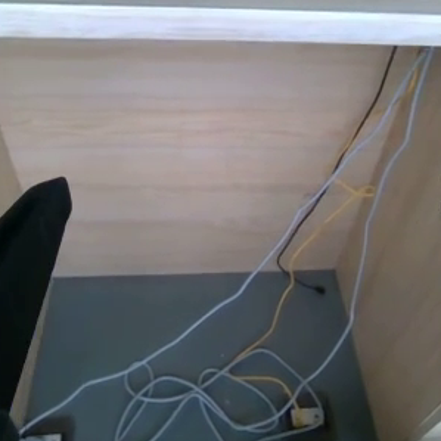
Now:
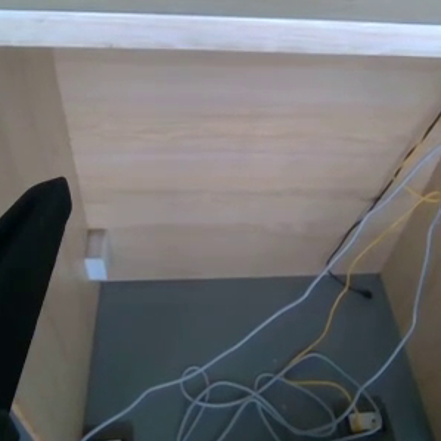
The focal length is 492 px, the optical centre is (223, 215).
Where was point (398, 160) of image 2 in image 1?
[336, 154]
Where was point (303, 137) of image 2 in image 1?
[234, 131]
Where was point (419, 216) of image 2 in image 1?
[361, 210]
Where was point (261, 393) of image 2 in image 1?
[204, 388]
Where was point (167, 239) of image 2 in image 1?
[113, 234]
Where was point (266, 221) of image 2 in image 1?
[210, 217]
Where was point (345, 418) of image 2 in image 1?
[286, 413]
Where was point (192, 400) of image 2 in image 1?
[134, 395]
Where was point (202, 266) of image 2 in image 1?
[153, 261]
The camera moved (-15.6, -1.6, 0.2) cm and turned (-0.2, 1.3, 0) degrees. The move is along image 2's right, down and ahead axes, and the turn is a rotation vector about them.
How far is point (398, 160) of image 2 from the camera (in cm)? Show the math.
Match in image 1: (336, 154)
Lens distortion: small
Without the rotation = (336, 154) rotated by (0.2, -1.3, 0) degrees = (324, 153)
Parallax in x = 324 - 398 = -74 px
Pixels from centre = 324 - 223 = 101 px
Depth = (focal length * move right - pixels from centre * move ahead) / parallax = (492 * (-15.6) - 101 * 0.2) / (-74) = (-7675.2 - 20.2) / (-74) = -7695.4 / (-74) = 104.0 cm
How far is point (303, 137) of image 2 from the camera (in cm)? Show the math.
Match in image 1: (234, 131)
Lens distortion: small
Without the rotation = (234, 131) rotated by (0.2, -1.3, 0) degrees = (223, 129)
Parallax in x = 223 - 303 = -80 px
Pixels from centre = 223 - 223 = 0 px
Depth = (focal length * move right - pixels from centre * move ahead) / parallax = (492 * (-15.6) - 0 * 0.2) / (-80) = (-7675.2 - 0) / (-80) = -7675.2 / (-80) = 95.9 cm
